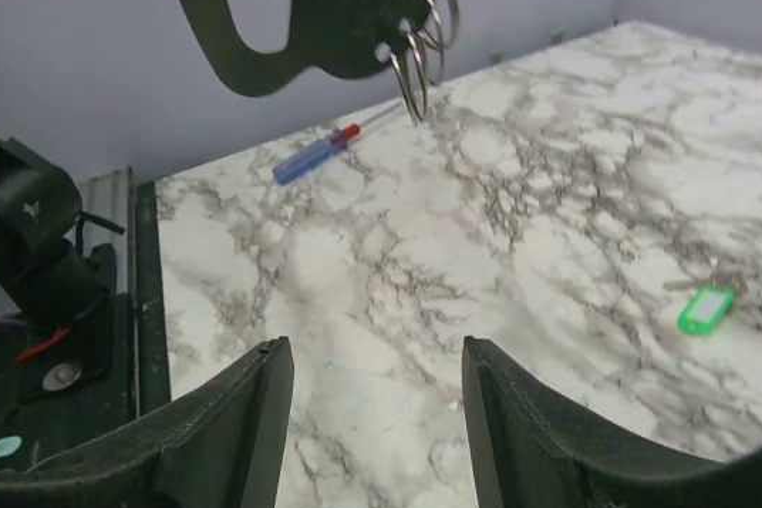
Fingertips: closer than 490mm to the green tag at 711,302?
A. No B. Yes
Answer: B
